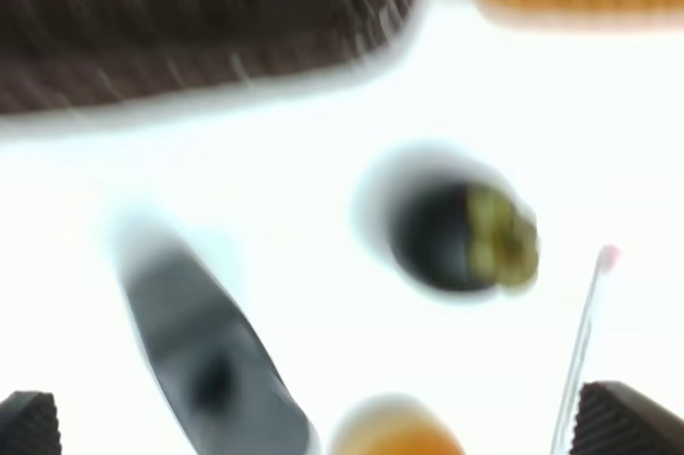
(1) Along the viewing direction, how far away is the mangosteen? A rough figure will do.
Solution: It's 31 centimetres away.
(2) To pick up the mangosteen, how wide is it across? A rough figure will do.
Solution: Maybe 6 centimetres.
